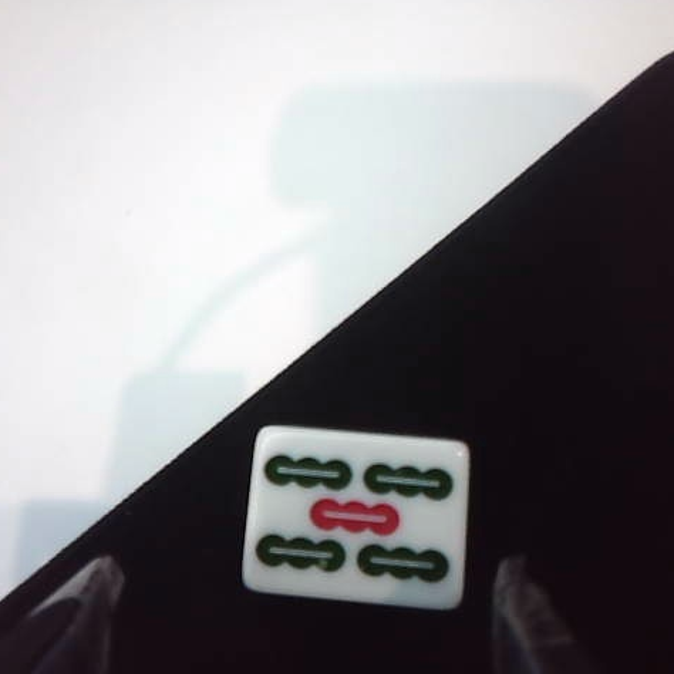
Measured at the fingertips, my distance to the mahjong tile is 3.4 centimetres.
